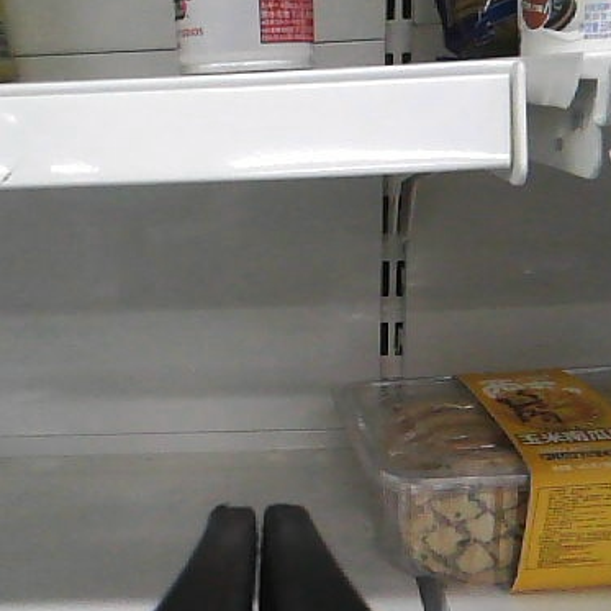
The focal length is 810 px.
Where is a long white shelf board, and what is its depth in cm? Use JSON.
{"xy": [426, 117], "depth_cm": 24.4}
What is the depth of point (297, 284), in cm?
62.9
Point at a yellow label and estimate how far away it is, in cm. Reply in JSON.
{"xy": [597, 470], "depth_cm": 43.1}
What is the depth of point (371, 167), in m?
0.246
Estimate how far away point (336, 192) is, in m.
0.604
